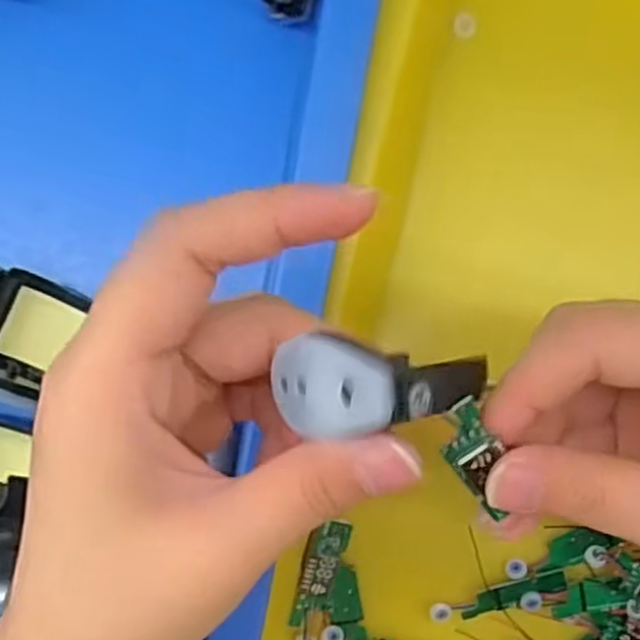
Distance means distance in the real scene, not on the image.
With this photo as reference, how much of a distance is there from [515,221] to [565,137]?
0.04 meters

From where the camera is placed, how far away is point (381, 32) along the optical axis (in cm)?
26.2

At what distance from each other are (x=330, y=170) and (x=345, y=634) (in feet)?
0.54

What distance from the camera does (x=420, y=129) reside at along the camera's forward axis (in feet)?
0.93

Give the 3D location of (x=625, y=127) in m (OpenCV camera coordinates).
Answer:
(0.116, -0.071, 0.287)

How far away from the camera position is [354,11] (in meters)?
0.26

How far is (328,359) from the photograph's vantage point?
0.535 ft

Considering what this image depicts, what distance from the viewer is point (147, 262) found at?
16.4cm

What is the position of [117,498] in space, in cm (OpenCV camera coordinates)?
(-4.1, 3.9, 16.7)

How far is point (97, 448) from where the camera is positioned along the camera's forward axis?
0.549ft

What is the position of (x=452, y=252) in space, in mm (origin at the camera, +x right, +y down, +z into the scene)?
(50, -23, 287)

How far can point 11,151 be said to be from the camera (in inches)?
12.76

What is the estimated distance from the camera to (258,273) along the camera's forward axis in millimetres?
270

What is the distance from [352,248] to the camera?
0.26 m

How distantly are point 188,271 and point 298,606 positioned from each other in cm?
15.5
